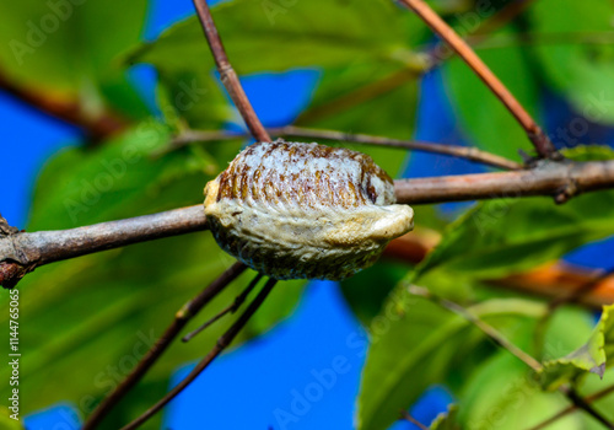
Tell me the width of the mantis egg case at (303, 209) in the real world.
-> 0.6 inches
Give me the longest visible dimension of the thin twig at (357, 140).
(1) 1.3 inches (2) 1.9 inches
-> (2)
I'm trying to figure out if the mantis egg case at (303, 209) or the thin twig at (357, 140) is closer to the camera. Which?
(1) the thin twig (2) the mantis egg case
-> (2)
Tell me the actual length of the mantis egg case at (303, 209).
(1) 5.7 inches (2) 3.1 inches (3) 1.7 inches (4) 0.9 inches
-> (4)
Give me the direct distance from the mantis egg case at (303, 209) to the thin twig at (357, 140).
(1) 1.4 inches (2) 0.7 inches
-> (1)
